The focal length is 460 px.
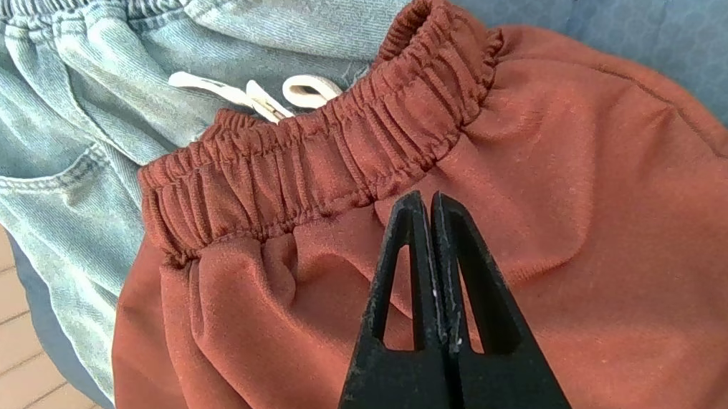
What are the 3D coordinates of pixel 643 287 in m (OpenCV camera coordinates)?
(0.102, 0.030, 0.162)

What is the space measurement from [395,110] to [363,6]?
6.8cm

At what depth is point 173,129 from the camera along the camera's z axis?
0.27m

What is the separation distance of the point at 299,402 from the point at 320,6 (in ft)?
0.52

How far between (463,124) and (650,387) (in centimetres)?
12.3

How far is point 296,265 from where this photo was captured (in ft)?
0.54

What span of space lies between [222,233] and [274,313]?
1.29 inches

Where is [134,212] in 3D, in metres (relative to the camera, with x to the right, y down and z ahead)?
(-0.152, 0.005, 0.314)

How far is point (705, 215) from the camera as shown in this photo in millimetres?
154

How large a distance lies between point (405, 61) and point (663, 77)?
3.84 inches

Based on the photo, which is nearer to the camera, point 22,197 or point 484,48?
point 484,48

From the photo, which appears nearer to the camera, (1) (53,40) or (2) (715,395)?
(2) (715,395)

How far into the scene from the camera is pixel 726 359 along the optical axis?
162 millimetres

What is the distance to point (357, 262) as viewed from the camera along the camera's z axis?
156mm

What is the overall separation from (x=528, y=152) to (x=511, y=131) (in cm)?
1.0

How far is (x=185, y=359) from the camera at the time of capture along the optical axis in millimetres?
174

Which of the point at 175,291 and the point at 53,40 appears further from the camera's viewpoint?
the point at 53,40

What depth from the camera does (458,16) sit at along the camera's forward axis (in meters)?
0.16

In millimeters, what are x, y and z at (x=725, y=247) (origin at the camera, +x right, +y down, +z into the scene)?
(128, 15, 155)

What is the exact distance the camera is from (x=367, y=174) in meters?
0.16

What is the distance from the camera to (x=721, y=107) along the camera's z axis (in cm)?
17.2
